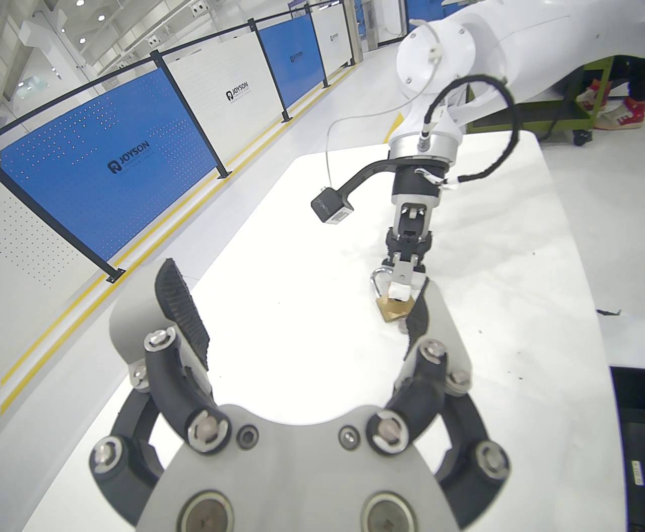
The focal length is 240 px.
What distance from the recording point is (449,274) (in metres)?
0.325

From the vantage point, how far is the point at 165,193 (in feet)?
6.763

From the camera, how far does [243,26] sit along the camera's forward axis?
2.436 meters

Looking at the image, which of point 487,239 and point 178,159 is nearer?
point 487,239

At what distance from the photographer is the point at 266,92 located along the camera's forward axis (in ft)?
9.118

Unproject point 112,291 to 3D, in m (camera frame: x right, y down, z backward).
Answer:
(-1.381, 0.166, -1.679)

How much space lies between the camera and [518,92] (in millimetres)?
217

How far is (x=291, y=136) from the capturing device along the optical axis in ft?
8.943

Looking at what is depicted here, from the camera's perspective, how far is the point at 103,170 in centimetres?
164.2

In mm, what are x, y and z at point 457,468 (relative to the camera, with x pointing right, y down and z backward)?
(41, 53, -60)

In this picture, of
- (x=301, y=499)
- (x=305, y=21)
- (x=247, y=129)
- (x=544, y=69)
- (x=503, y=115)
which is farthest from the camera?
(x=305, y=21)

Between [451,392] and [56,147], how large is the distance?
2243mm

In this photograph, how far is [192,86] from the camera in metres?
2.065

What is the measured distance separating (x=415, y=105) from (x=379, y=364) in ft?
0.925

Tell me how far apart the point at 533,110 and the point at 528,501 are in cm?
198.6

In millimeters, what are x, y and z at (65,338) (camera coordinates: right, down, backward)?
(-1587, 464, -1497)

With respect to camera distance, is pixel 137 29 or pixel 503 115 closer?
pixel 503 115

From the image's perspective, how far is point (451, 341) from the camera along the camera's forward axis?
9.0cm

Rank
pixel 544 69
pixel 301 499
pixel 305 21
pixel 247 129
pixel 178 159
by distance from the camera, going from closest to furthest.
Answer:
pixel 301 499 < pixel 544 69 < pixel 178 159 < pixel 247 129 < pixel 305 21

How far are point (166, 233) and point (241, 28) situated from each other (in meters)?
2.362

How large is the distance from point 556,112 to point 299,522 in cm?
207.6

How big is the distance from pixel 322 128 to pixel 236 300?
2.732 m

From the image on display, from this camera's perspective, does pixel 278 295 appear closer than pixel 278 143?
Yes
